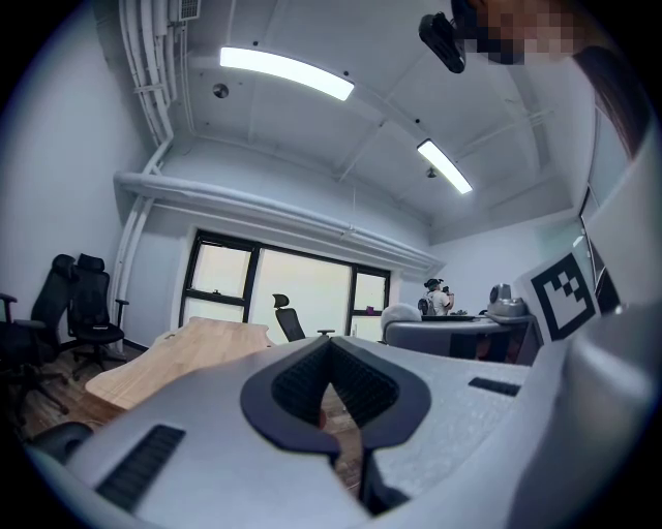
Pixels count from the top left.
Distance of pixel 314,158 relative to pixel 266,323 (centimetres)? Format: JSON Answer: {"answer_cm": 273}
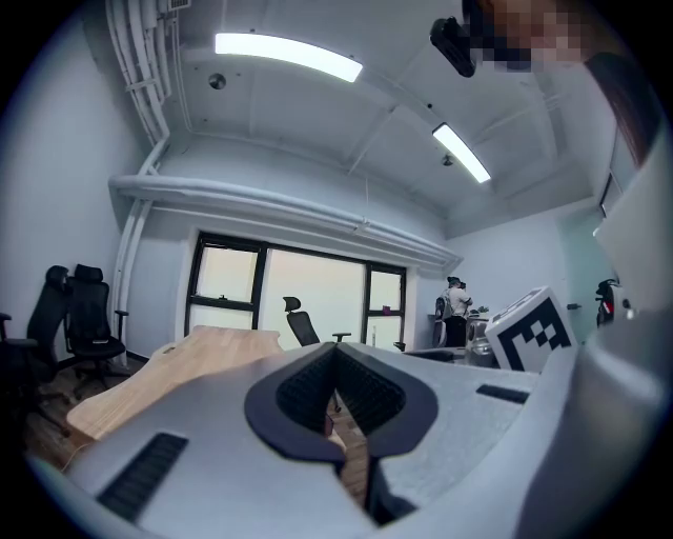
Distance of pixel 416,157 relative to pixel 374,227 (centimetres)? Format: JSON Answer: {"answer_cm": 149}
